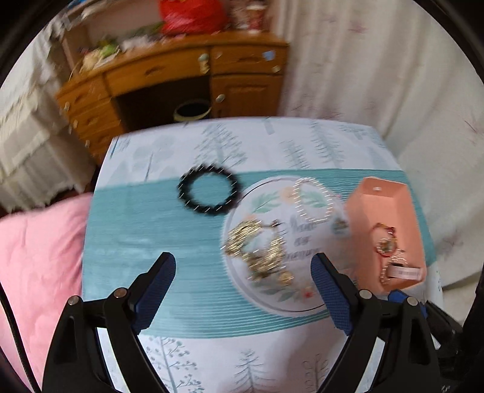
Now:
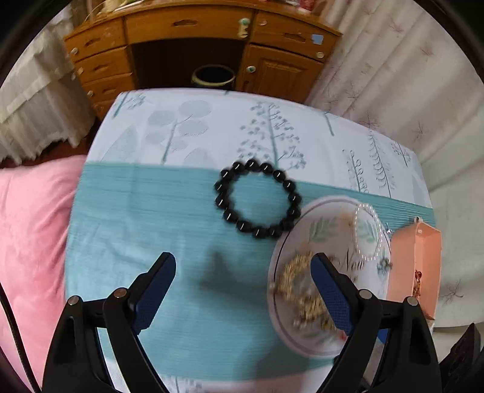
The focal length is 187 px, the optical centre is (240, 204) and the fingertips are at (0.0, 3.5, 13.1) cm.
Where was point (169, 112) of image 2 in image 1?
[147, 147]
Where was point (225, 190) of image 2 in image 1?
[185, 188]
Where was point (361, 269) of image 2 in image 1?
[311, 229]
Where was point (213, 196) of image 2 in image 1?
[177, 193]
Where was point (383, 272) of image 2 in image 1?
[341, 231]
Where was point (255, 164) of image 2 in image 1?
[203, 168]
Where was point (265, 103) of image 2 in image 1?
[214, 125]
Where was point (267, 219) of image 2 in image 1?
[216, 202]
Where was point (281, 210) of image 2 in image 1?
[226, 194]
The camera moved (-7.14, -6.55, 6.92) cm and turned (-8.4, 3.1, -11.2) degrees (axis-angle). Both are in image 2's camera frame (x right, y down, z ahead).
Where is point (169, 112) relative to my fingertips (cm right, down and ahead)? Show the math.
In image 1: (147, 147)
Lens distortion: too large to triangulate
Estimated depth ≈ 21.7 cm
Right of the camera ≈ -9.7 cm
Down from the camera ≈ -12.6 cm
Offset = (right, down, depth) − fingertips = (-9.7, -12.6, 21.7) − (0.0, 3.5, 13.1) = (-9.7, -16.1, 8.6) cm
Would closing now pinch that exact spot? no
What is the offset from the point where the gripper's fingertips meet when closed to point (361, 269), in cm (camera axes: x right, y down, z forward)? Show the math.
In image 1: (311, 229)
Lens distortion: too large to triangulate
Estimated depth ≈ 19.2 cm
Right of the camera ≈ 15.3 cm
Down from the camera ≈ 8.2 cm
Offset = (right, down, depth) − fingertips = (15.3, 8.2, 19.2) − (0.0, 3.5, 13.1) = (15.3, 4.7, 6.1) cm
Would closing now pinch that exact spot? no
